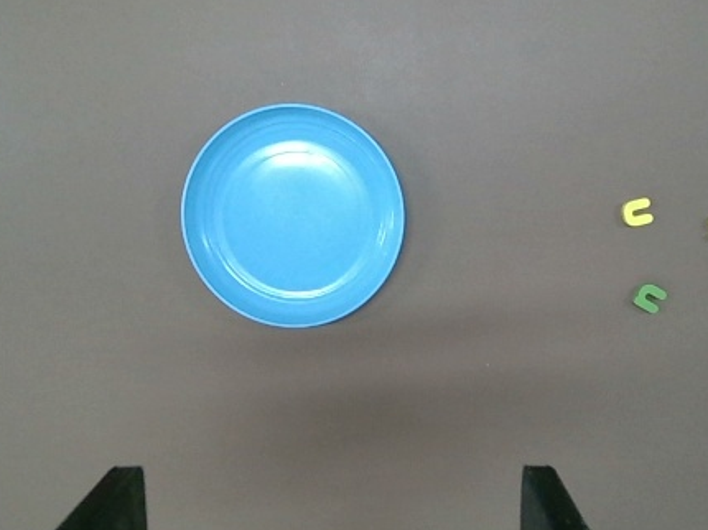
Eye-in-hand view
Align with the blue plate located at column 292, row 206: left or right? left
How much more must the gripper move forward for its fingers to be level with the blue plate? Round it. 42 centimetres
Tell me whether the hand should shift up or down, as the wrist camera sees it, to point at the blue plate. up
